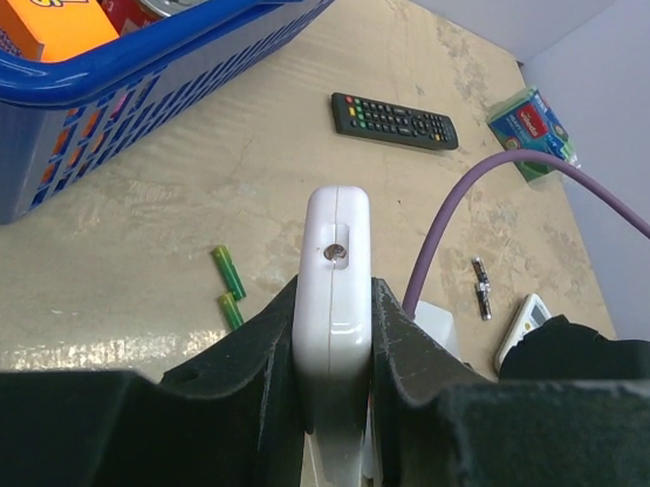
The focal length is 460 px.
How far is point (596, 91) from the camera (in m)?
0.825
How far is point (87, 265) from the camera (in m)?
0.290
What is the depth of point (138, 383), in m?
0.039
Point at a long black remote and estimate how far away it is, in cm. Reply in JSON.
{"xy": [362, 117], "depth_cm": 49.6}
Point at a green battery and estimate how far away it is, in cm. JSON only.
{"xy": [221, 255], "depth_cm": 34.4}
